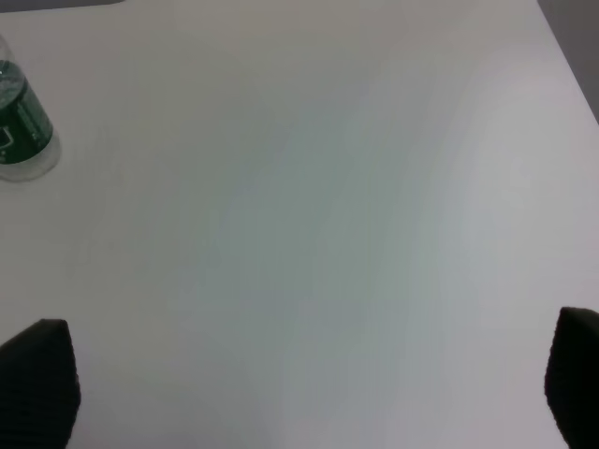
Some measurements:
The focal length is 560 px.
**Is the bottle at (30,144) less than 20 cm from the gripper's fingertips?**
No.

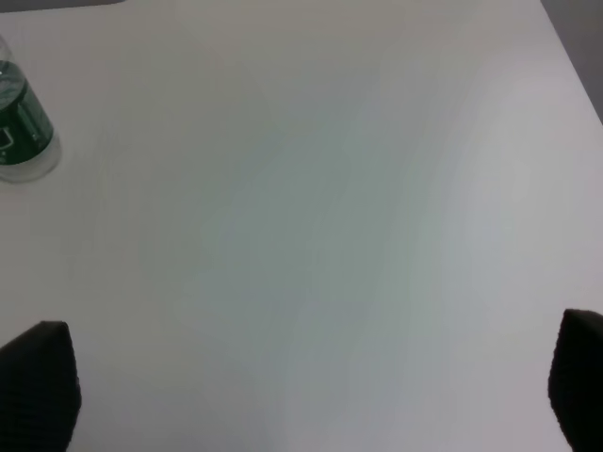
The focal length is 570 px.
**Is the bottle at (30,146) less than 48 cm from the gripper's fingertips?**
Yes.

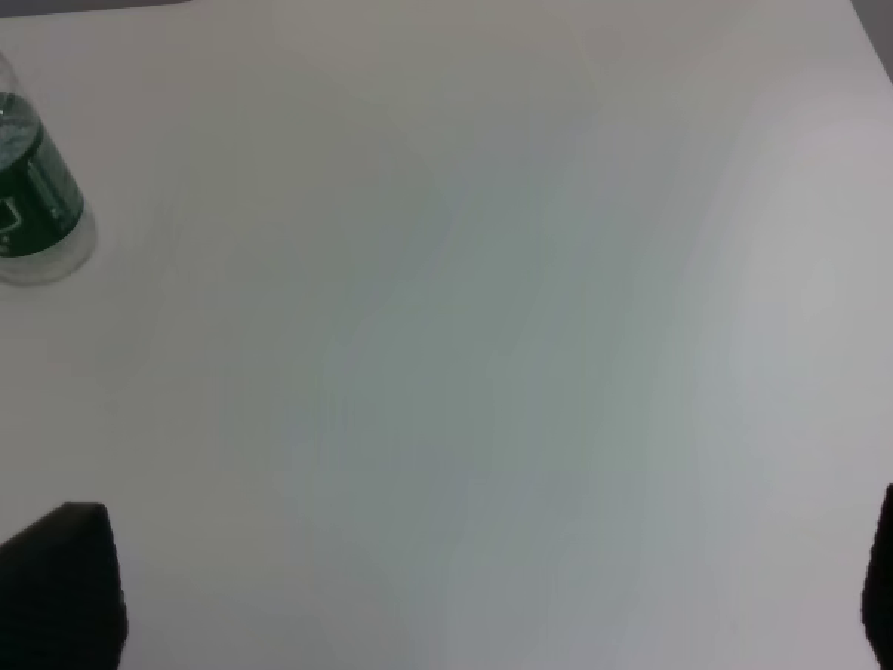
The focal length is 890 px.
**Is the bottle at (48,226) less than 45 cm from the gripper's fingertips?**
Yes.

